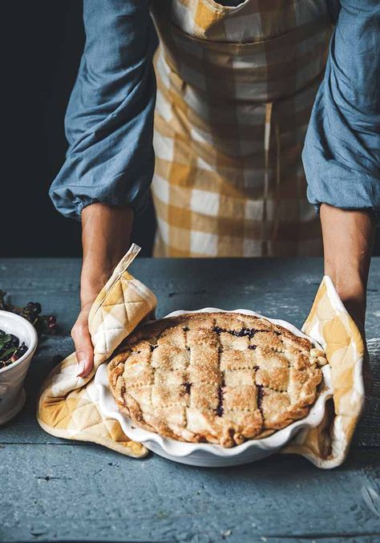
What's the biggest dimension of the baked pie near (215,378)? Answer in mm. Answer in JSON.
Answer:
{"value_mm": 250}
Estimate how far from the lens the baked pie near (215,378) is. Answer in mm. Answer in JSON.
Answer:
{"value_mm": 1180}
